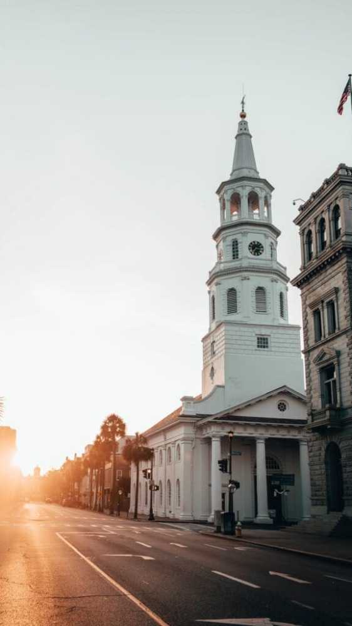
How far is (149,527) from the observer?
42.8m

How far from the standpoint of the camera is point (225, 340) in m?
60.6

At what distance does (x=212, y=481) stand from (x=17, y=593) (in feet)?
146

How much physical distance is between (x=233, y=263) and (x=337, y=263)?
29.1m

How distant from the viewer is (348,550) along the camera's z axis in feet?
79.9

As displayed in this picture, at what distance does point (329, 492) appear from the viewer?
34000 mm

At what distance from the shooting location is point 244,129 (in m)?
68.7

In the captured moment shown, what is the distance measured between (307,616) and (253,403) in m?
45.5

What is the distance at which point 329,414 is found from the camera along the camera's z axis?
3300cm

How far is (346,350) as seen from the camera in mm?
33188

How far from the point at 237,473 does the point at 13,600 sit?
4836 centimetres

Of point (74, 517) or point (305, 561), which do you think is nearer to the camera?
point (305, 561)

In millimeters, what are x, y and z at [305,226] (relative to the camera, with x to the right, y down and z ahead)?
(8172, -5455, 39375)

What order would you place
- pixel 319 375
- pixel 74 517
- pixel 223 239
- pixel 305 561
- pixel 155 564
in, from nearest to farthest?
pixel 155 564 < pixel 305 561 < pixel 319 375 < pixel 74 517 < pixel 223 239

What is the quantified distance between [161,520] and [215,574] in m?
42.6

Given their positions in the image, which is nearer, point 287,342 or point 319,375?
point 319,375

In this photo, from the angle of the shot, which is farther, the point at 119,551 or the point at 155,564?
the point at 119,551

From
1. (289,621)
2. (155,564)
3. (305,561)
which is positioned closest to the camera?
(289,621)

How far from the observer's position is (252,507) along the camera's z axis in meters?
57.0

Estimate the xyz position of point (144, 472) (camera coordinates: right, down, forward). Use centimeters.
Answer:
(-294, 1488, 5822)

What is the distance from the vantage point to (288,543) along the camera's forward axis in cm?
2770

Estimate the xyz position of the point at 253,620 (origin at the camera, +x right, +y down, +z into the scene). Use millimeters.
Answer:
(1202, 4782, 9727)

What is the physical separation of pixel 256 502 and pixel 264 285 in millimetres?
20749
